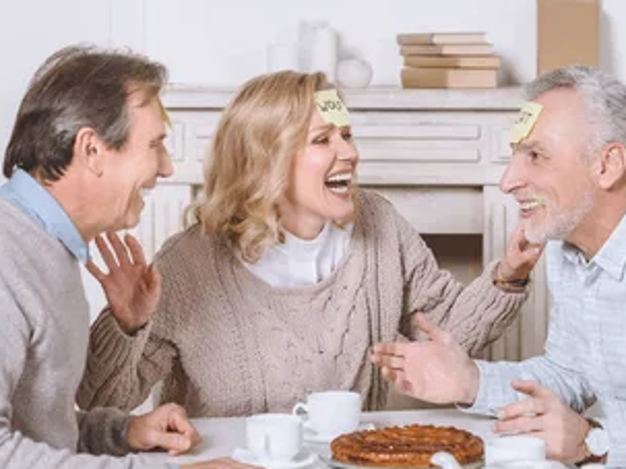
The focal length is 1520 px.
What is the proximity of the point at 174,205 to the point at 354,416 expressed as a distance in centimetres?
161

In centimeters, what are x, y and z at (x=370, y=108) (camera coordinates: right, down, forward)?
(15, -32, 391)

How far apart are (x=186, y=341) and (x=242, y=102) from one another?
19.7 inches

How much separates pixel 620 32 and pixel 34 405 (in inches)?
98.8

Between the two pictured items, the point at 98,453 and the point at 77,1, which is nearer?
the point at 98,453

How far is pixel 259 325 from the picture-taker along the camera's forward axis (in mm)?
2919

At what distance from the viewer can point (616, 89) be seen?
9.08 feet

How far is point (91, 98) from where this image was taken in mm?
2313

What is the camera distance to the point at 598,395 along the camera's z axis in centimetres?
276

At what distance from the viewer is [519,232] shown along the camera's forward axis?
2962 millimetres

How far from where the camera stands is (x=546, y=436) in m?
2.31

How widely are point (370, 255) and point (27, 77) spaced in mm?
1479

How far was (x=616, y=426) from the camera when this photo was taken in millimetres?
2293

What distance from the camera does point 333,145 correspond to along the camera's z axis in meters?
3.01

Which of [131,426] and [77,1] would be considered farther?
[77,1]

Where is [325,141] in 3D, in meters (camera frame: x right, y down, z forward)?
(0.02, -0.18, 3.01)

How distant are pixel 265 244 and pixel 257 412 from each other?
32cm

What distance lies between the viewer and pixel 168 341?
2916 mm

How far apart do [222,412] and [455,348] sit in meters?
0.50

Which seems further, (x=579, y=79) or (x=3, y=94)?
(x=3, y=94)

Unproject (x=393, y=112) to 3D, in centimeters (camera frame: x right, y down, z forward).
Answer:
(21, -32, 392)
